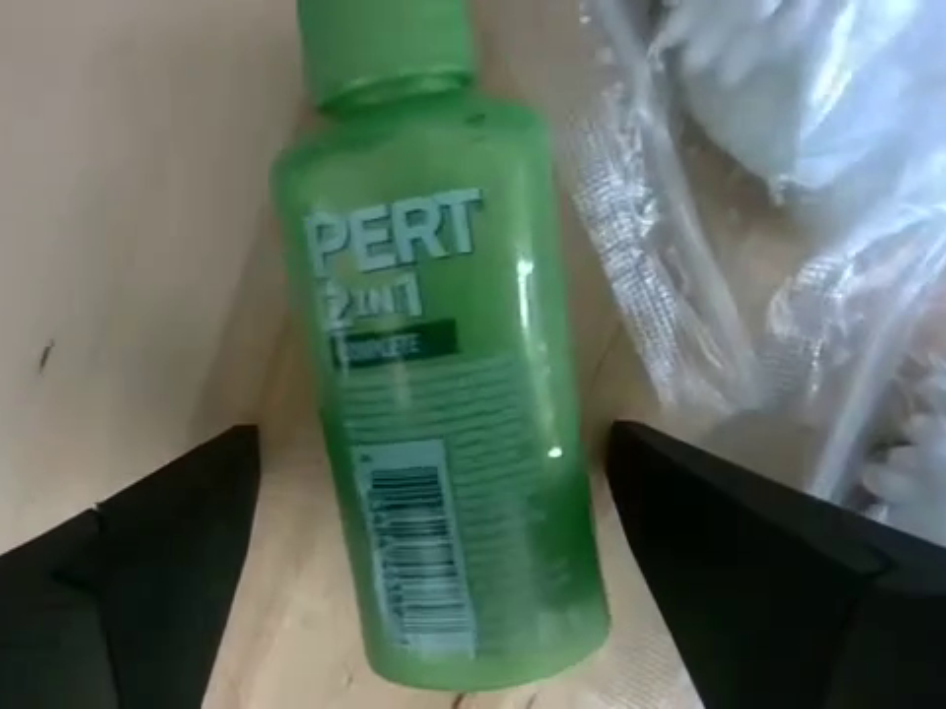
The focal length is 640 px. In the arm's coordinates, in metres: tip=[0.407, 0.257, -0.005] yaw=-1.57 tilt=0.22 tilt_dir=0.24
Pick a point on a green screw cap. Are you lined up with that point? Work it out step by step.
Green screw cap: at (387, 44)
Going straight down, the gripper lands at: (448, 461)
Error right in the picture ≈ -0.010 m
Error up in the picture ≈ 0.059 m
Picture right, in the arm's axes = (cos(yaw), sin(yaw)) = (cos(-1.57), sin(-1.57)) = (0.001, -1.000)
Picture up, in the arm's axes = (-sin(yaw), cos(yaw)) = (1.000, 0.001)
Move = error right × picture right + error up × picture up = -0.010 × (0.001, -1.000) + 0.059 × (1.000, 0.001) = (0.059, 0.010) m
New position = tip + move = (0.407, 0.257) + (0.059, 0.010) = (0.466, 0.267) m
Distance to move = √(0.059² + 0.010²) = 0.060 m
Lined up (within 0.02 m)? 0.060 ≥ 0.02, so no
